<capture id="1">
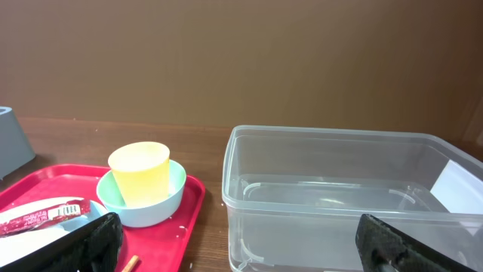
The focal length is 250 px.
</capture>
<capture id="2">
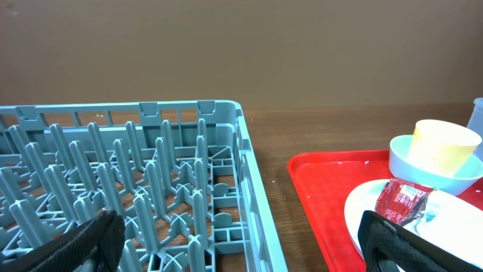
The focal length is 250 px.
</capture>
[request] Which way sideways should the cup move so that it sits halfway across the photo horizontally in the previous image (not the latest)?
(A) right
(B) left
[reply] (A)
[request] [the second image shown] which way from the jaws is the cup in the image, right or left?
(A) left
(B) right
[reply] (B)
